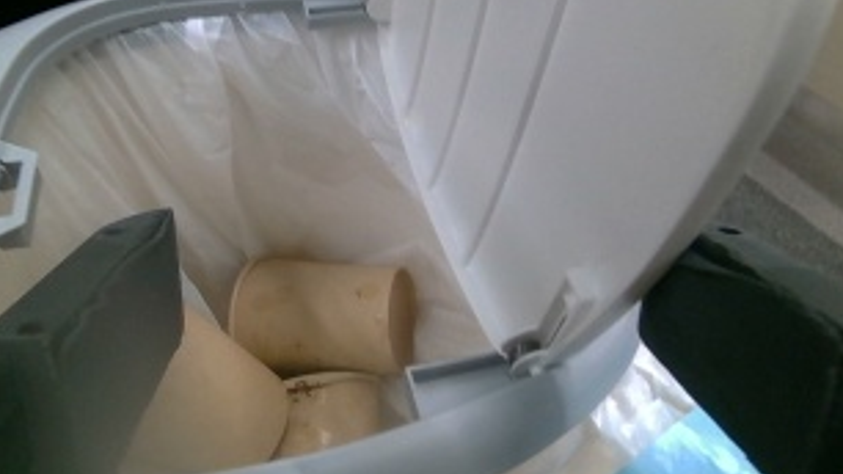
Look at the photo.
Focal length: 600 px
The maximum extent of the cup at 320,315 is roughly 9.4cm.
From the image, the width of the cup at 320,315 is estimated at 5.4cm.
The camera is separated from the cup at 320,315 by 29.9cm.
